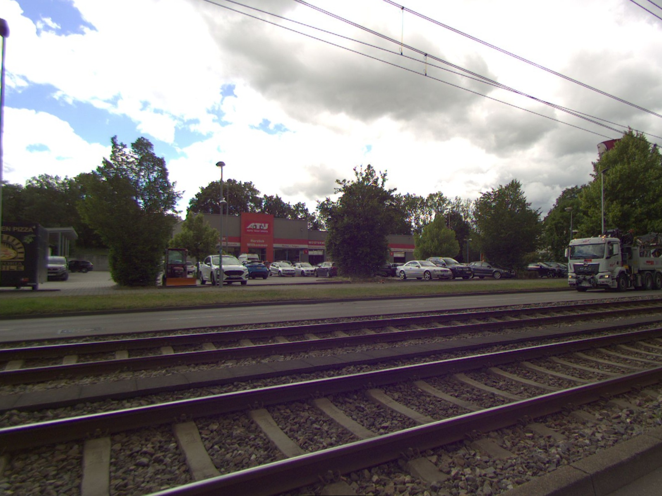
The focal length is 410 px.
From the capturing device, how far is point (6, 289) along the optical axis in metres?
16.6

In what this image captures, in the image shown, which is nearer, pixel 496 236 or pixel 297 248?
pixel 496 236

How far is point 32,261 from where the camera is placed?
17.0 meters

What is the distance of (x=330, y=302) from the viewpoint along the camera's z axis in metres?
14.8

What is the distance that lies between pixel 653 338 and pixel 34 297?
55.5 ft

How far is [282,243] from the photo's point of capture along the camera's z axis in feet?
212

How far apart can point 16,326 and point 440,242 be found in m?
44.1

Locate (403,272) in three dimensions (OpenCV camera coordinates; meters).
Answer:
(5.58, 1.82, 30.99)

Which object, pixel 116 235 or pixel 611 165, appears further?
pixel 611 165

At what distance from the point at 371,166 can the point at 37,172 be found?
81.9 metres

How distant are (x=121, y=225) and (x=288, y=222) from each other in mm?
45617

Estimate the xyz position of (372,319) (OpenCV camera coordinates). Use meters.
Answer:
(0.92, 1.52, 8.96)

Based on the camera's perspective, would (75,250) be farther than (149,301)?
Yes

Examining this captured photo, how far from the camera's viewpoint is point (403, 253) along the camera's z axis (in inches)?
3105

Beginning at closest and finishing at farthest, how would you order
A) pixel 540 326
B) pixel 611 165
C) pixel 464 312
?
pixel 540 326 < pixel 464 312 < pixel 611 165

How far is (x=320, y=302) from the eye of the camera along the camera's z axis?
15033 millimetres

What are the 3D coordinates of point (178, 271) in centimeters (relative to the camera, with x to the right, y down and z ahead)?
(-783, 119, 2122)

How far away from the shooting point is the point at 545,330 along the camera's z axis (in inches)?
297

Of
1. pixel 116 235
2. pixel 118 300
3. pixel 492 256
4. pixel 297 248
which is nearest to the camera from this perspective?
pixel 118 300

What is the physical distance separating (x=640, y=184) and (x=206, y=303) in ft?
111

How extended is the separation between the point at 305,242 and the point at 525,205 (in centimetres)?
3752

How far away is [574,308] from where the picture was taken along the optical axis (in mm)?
12215

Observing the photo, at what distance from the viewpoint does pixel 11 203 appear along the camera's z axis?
265 feet
